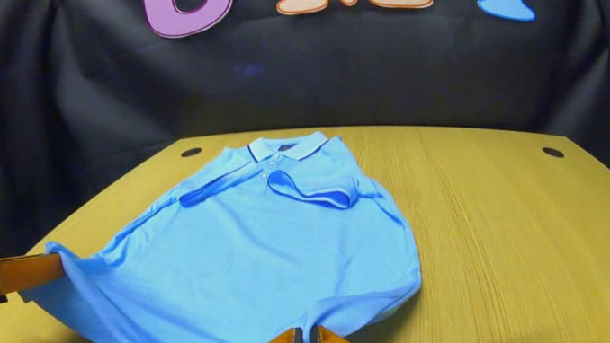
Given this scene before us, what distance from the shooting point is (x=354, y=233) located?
1.022ft

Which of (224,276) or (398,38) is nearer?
(224,276)

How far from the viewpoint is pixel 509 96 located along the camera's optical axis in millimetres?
584

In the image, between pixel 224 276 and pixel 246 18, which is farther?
pixel 246 18

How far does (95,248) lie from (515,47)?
989 millimetres

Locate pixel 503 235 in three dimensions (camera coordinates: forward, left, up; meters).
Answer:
(0.265, -0.227, -0.074)

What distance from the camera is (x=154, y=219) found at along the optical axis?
0.379 meters

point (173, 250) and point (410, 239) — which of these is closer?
point (410, 239)

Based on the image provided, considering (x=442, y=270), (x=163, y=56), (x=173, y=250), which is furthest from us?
(x=163, y=56)

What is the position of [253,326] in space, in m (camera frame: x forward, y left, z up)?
(0.206, 0.044, -0.146)

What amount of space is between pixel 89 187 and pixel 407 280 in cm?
100.5

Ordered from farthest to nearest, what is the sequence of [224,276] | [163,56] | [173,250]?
[163,56] → [173,250] → [224,276]

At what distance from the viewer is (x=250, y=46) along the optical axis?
2.094 ft

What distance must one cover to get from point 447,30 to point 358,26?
0.694 feet

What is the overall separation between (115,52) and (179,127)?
33.2 centimetres

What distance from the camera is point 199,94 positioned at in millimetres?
716

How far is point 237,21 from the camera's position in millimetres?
604

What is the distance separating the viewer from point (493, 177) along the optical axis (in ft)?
1.288

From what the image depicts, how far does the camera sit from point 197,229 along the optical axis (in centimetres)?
34.7

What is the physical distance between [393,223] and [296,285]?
14.0cm

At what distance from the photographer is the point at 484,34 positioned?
52.6 cm

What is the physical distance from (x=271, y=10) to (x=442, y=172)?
552 mm

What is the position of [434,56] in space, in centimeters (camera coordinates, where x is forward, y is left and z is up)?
(58.5, -29.9, 32.1)
